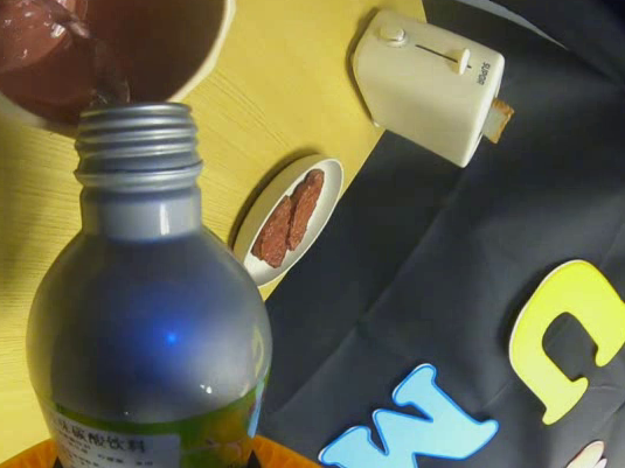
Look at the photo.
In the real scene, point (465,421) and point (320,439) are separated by 309 mm, point to point.
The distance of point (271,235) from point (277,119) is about 162 mm.
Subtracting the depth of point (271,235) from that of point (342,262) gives 259 mm.
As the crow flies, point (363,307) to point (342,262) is 104 mm.
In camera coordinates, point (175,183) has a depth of 75 mm.
